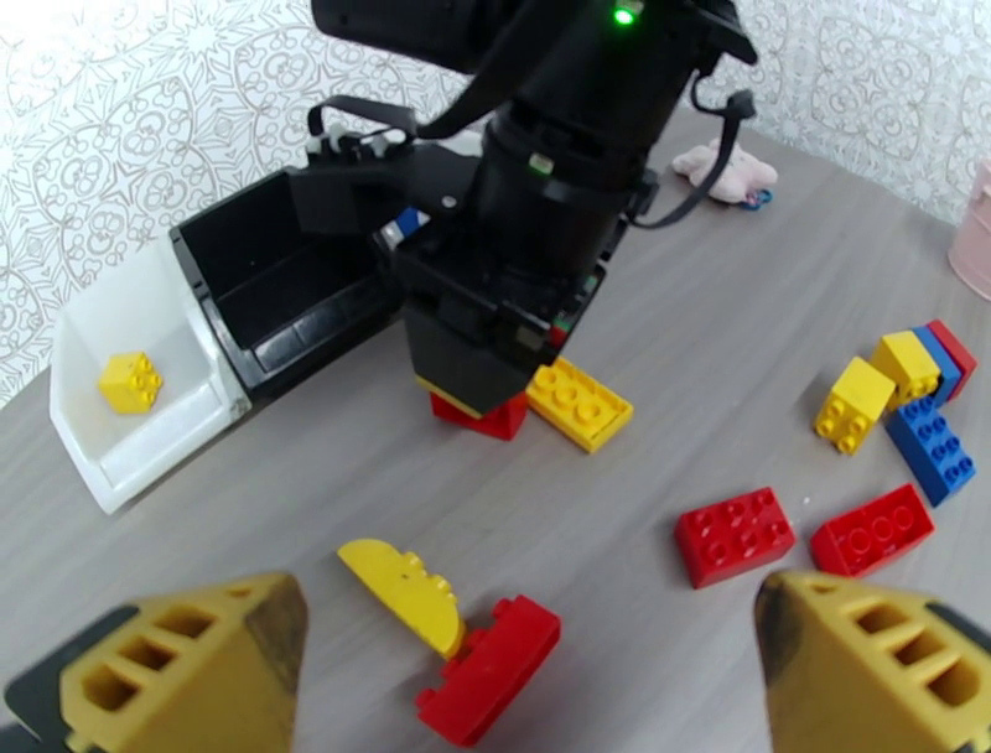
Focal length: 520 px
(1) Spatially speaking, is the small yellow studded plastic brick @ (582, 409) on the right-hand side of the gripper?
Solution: Yep
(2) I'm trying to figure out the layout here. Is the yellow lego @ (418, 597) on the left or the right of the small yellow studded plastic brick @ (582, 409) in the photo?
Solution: Left
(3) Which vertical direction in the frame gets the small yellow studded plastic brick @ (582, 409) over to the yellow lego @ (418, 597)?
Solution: Down
